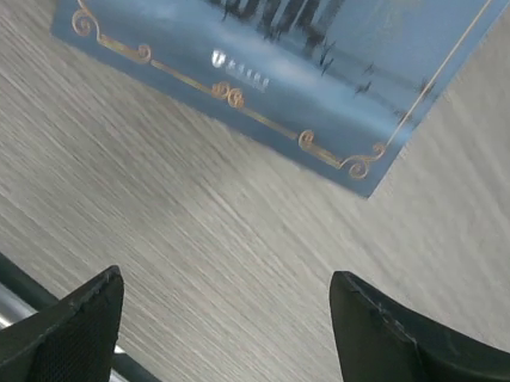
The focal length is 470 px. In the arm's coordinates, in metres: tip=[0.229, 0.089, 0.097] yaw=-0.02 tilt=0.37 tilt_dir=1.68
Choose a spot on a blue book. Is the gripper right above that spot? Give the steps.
Blue book: at (300, 38)
Spot straight below the gripper: (241, 170)
Offset right in the picture ≈ 0.023 m
Offset up in the picture ≈ 0.062 m
Picture right, in the arm's axes = (cos(yaw), sin(yaw)) = (cos(-0.02), sin(-0.02)) = (1.000, -0.020)
Picture up, in the arm's axes = (-sin(yaw), cos(yaw)) = (0.020, 1.000)
Move = offset right · picture right + offset up · picture up = 0.023 · (1.000, -0.020) + 0.062 · (0.020, 1.000) = (0.024, 0.062) m
Target = tip + move = (0.229, 0.089) + (0.024, 0.062) = (0.253, 0.151) m
Length of the move = √(0.024² + 0.062²) = 0.066 m
Lined up (within 0.02 m)? 0.066 ≥ 0.02, so no
